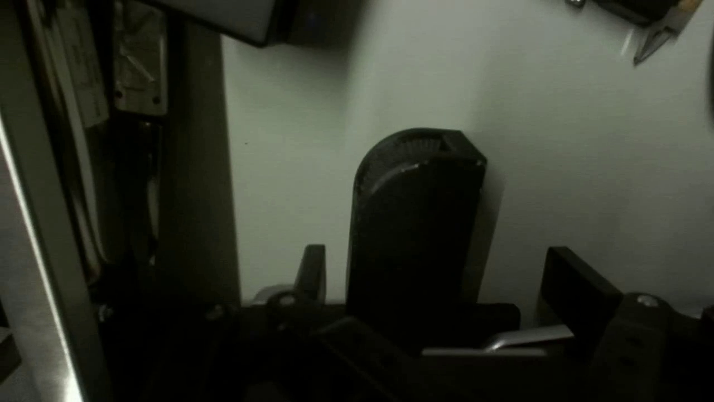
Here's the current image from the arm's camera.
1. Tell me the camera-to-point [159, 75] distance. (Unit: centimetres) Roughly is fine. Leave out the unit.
16
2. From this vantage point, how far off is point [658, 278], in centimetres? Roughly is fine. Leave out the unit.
22
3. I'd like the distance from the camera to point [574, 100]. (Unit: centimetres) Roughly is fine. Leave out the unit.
18
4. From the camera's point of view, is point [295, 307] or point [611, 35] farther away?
point [611, 35]
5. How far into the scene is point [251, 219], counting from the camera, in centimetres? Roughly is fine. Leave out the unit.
20
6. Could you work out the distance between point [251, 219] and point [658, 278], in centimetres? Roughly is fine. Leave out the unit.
21
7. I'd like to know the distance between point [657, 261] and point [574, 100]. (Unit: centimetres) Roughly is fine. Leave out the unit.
10
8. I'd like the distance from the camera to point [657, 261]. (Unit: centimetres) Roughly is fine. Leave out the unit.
21
